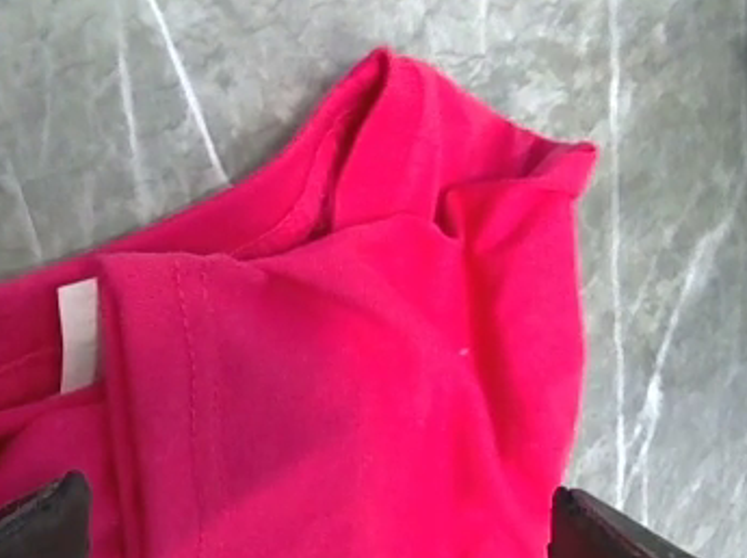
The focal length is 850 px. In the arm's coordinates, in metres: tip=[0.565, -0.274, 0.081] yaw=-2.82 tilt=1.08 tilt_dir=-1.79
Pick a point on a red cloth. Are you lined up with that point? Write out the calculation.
Red cloth: at (321, 429)
Where the gripper would land, going straight down: (196, 482)
Gap right in the image ≈ 0.035 m
Gap up in the image ≈ 0.010 m
Image right, in the arm's axes = (cos(yaw), sin(yaw)) = (cos(-2.82), sin(-2.82)) = (-0.949, -0.316)
Image up, in the arm's axes = (-sin(yaw), cos(yaw)) = (0.316, -0.949)
Move = gap right · image right + gap up · image up = 0.035 · (-0.949, -0.316) + 0.010 · (0.316, -0.949) = (-0.030, -0.021) m
New position = tip + move = (0.565, -0.274) + (-0.030, -0.021) = (0.535, -0.295) m
Distance to move = √((-0.030)² + (-0.021)²) = 0.037 m
Lined up (within 0.02 m)? 0.037 ≥ 0.02, so no
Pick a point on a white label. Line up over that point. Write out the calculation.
White label: at (76, 297)
Where the gripper would land, going straight down: (196, 482)
Gap right in the image ≈ -0.026 m
Gap up in the image ≈ 0.037 m
Image right, in the arm's axes = (cos(yaw), sin(yaw)) = (cos(-2.82), sin(-2.82)) = (-0.949, -0.316)
Image up, in the arm's axes = (-sin(yaw), cos(yaw)) = (0.316, -0.949)
Move = gap right · image right + gap up · image up = -0.026 · (-0.949, -0.316) + 0.037 · (0.316, -0.949) = (0.036, -0.027) m
New position = tip + move = (0.565, -0.274) + (0.036, -0.027) = (0.601, -0.301) m
Distance to move = √(0.036² + (-0.027)²) = 0.045 m
Lined up already (within 0.02 m)? 0.045 ≥ 0.02, so no
